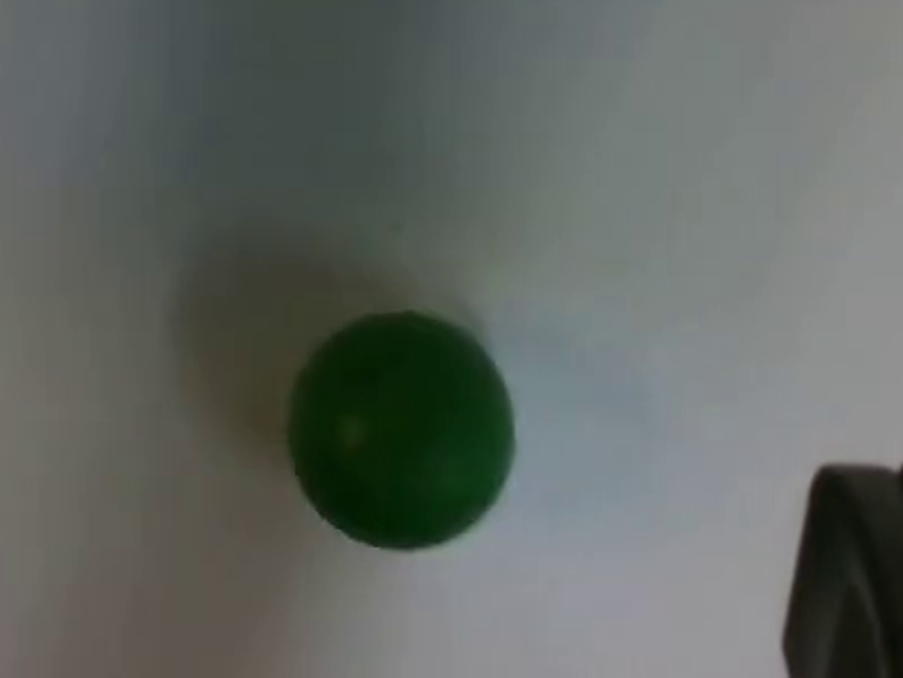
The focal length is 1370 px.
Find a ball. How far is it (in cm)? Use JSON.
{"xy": [399, 424], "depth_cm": 24.5}
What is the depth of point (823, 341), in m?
0.28
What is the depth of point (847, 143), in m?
0.28
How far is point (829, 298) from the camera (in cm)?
28.2
